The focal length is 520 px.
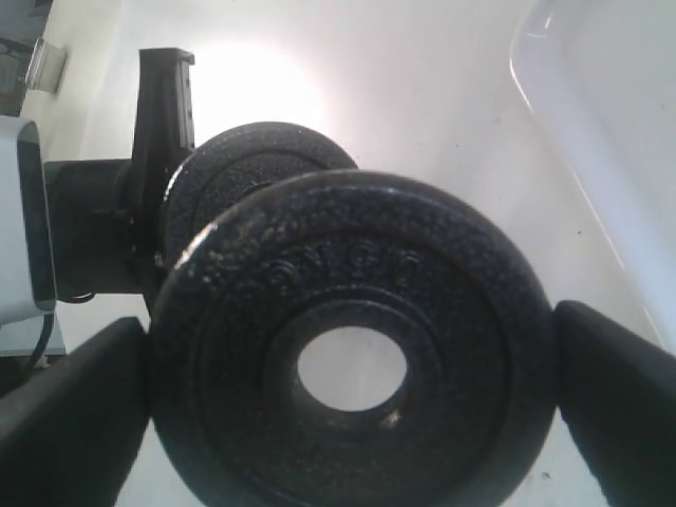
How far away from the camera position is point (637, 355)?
8.2cm

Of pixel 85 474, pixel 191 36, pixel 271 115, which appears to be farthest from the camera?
pixel 191 36

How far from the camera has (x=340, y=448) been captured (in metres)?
0.097

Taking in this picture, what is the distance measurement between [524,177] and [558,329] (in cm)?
15.9

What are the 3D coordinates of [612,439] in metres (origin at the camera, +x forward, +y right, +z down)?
(0.086, 0.045, 0.034)

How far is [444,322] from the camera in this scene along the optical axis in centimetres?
9.6

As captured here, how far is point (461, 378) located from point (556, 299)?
142mm

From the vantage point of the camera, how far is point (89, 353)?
86mm

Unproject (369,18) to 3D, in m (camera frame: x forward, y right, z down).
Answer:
(0.375, 0.023, -0.151)

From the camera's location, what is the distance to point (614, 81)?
0.739 ft

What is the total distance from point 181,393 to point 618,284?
0.175 metres

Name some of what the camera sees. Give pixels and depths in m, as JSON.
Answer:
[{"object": "black plate", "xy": [349, 269], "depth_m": 0.095}]

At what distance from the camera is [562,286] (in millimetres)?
220

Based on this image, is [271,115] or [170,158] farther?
[271,115]

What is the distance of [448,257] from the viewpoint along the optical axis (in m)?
0.095

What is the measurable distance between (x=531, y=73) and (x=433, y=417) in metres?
0.209

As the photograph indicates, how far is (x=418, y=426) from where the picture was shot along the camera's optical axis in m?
0.097

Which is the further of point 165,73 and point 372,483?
point 165,73
